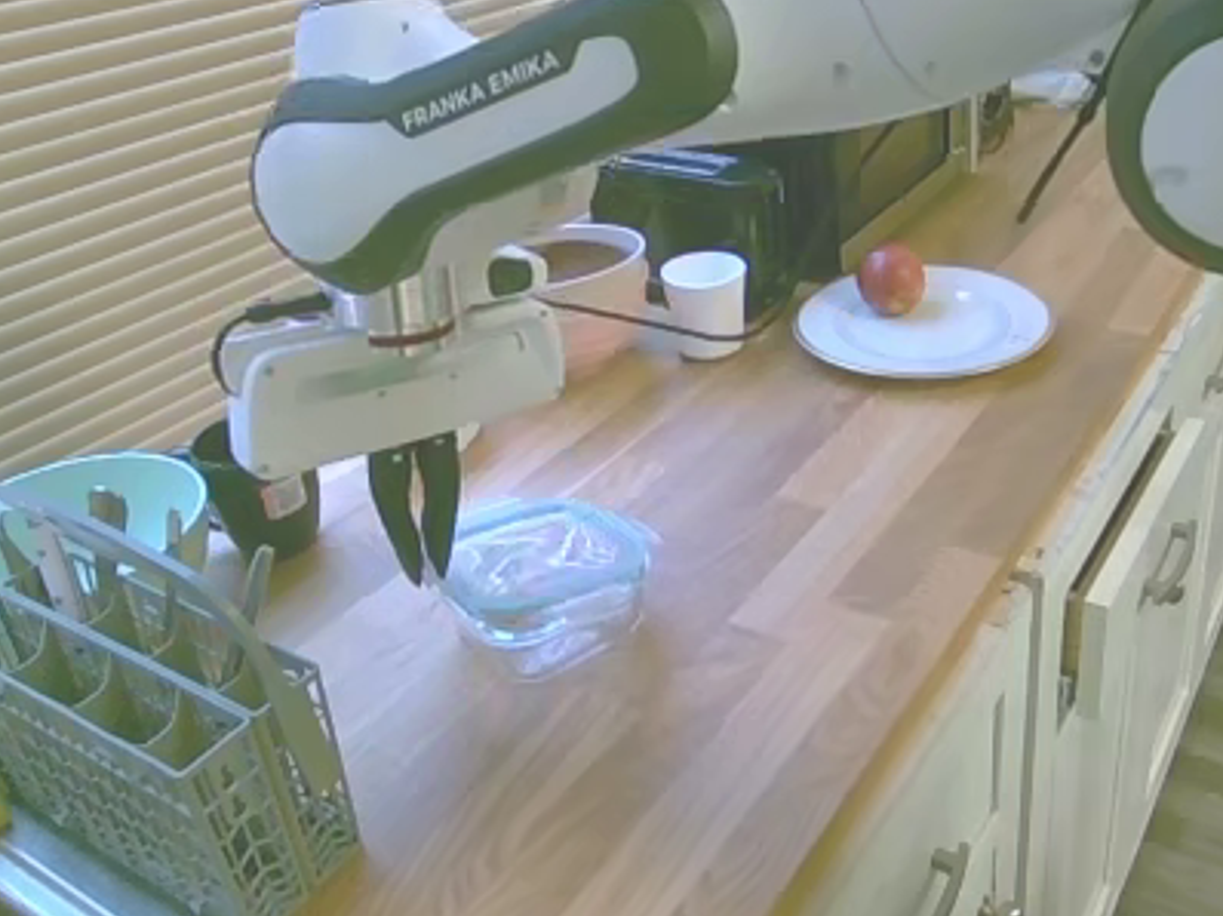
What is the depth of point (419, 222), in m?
0.524
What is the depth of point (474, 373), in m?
0.738
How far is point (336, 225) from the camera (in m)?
0.531
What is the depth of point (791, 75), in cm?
46.8
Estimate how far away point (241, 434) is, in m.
0.662
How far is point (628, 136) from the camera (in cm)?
47.6
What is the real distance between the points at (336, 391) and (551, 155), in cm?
27.2
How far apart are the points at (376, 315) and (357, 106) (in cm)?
17.9
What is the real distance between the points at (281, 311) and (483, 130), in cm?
24.0
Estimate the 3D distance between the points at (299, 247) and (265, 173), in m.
0.035
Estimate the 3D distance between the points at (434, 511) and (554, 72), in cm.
36.9
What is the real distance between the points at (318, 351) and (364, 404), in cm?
4.3
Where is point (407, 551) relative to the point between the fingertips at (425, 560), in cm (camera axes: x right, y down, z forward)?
-0.7, -0.8, -1.6
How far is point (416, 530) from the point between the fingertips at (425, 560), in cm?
3.2
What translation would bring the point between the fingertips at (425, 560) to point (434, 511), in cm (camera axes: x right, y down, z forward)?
1.0, -3.4, -1.7
